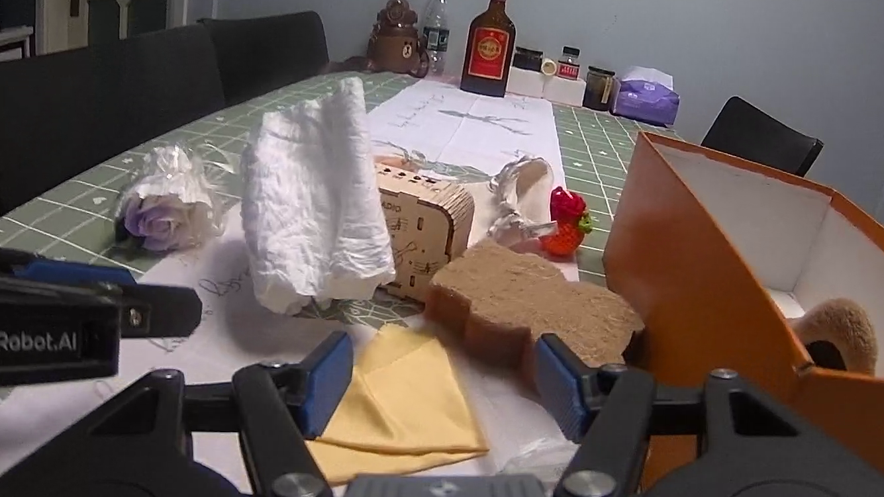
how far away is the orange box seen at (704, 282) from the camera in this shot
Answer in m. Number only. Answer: 0.187
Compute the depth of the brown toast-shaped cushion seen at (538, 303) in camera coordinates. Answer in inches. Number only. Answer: 10.4
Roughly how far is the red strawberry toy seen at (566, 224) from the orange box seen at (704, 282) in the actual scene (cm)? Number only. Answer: 19.2
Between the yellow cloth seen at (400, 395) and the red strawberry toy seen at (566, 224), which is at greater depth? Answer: red strawberry toy
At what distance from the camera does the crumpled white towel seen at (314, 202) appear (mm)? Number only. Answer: 260
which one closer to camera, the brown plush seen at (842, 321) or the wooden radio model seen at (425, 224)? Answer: brown plush
